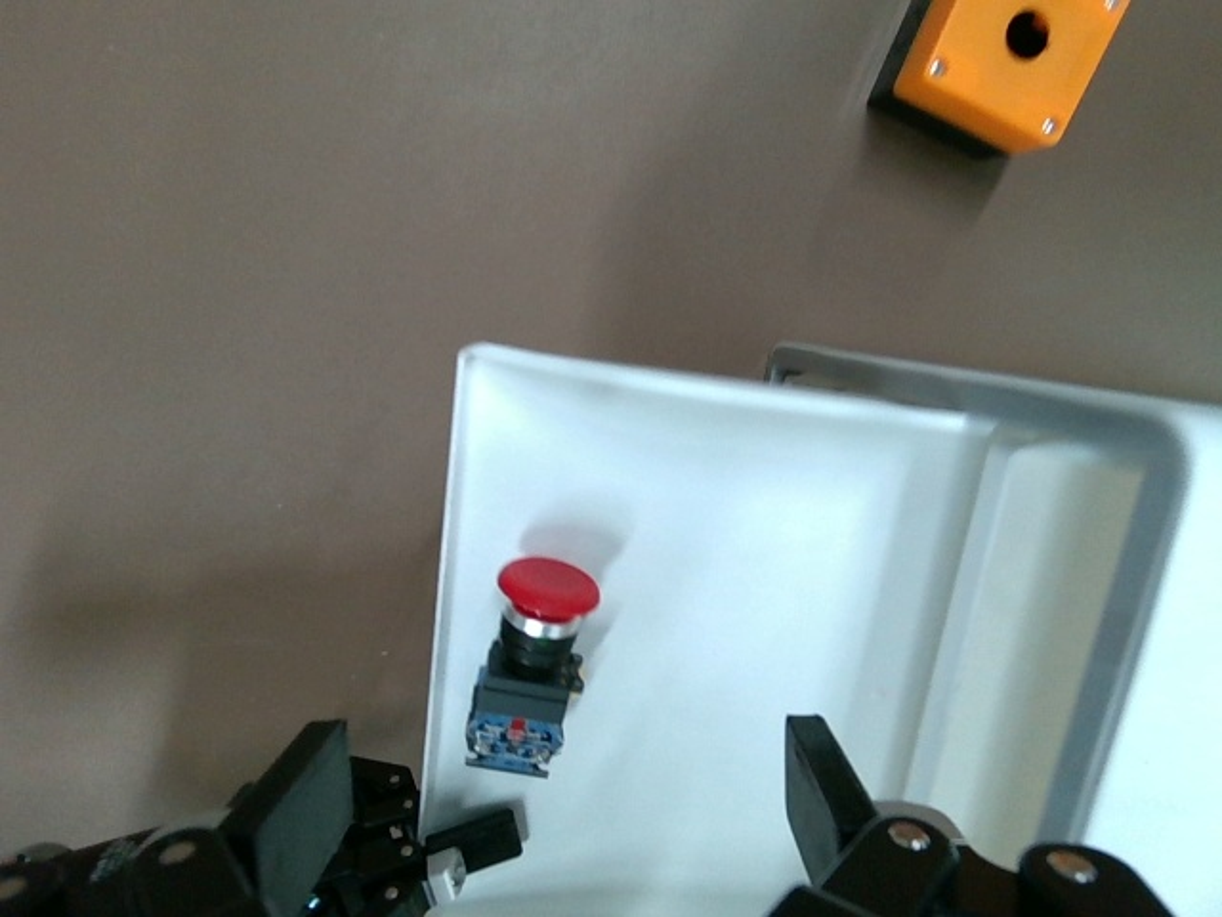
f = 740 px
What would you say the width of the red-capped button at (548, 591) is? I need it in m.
It's about 0.035 m across.
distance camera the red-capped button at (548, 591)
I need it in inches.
Close to 10.4 in.
